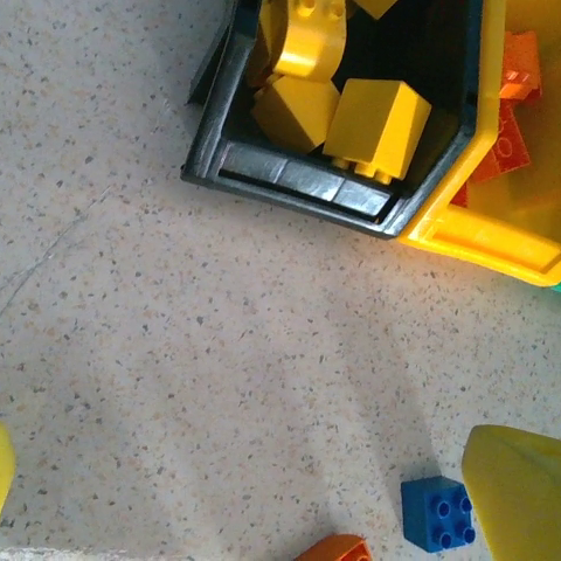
Input: Which image direction, left or right, takes a centred tool toward the yellow bin near x=559, y=219?
Output: Right
Input: If this photo were mirrored by mistake, on which side of the yellow brick near x=293, y=110 would the blue lego near x=436, y=507 appear, left or right?
Output: Left
Input: Suppose the picture is shown in a mirror. Does the blue lego near x=436, y=507 then appear on the left?
Output: Yes
Input: Does a band rising from the image's bottom edge touch the yellow brick near x=293, y=110 before it touches the blue lego near x=436, y=507?
Output: No
